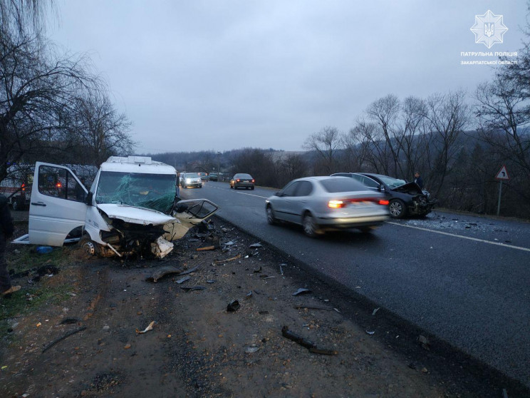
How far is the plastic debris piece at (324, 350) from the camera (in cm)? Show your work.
Edges: (308, 349), (337, 353)
Actual size ≈ 29.6 cm
Apparent size = √((337 - 308)² + (353 - 349)²) = 29 px
Focal length ≈ 300 px
Distance = focal length × actual size / apparent size = 300 × 29.6 / 29 = 306.2 cm
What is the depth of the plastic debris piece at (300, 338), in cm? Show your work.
Edges: (282, 326), (315, 347)
Actual size ≈ 42.8 cm
Apparent size = √((315 - 282)² + (347 - 326)²) = 39 px
Distance = focal length × actual size / apparent size = 300 × 42.8 / 39 = 329.2 cm
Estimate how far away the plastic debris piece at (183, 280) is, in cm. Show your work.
Edges: (176, 283), (190, 276)
Actual size ≈ 26.7 cm
Apparent size = √((190 - 176)² + (283 - 276)²) = 16 px
Distance = focal length × actual size / apparent size = 300 × 26.7 / 16 = 500.6 cm
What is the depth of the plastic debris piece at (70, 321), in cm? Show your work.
Edges: (60, 322), (79, 321)
Actual size ≈ 25.5 cm
Apparent size = √((79 - 60)² + (322 - 321)²) = 19 px
Distance = focal length × actual size / apparent size = 300 × 25.5 / 19 = 402.6 cm
